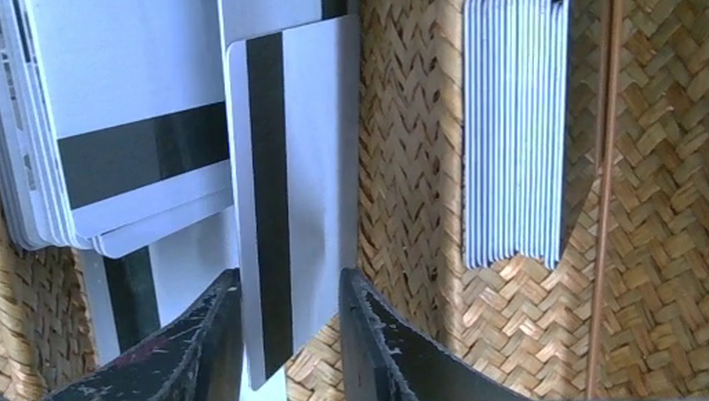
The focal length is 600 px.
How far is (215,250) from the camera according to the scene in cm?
16.9

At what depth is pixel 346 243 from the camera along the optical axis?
0.167 m

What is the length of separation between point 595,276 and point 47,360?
6.82 inches

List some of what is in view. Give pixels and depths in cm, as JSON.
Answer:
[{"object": "credit cards", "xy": [123, 123], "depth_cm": 10.7}]

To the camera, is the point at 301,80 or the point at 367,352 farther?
the point at 301,80

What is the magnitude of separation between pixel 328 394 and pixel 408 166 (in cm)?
9.6

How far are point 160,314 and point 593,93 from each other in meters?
0.145

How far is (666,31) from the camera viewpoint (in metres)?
0.172

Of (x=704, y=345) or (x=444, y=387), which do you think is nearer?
(x=444, y=387)

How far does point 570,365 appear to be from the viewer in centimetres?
22.4

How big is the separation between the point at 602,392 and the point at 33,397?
7.58 inches

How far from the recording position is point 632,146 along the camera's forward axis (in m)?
0.190

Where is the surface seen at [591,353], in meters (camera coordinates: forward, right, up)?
(0.221, 0.084, -0.055)

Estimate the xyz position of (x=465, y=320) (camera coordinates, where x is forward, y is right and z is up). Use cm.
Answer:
(20.5, 3.7, -4.0)

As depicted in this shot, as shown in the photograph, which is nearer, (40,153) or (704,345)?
(40,153)

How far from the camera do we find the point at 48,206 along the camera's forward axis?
4.06 inches

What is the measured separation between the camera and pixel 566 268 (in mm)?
210

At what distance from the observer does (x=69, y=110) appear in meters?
0.099
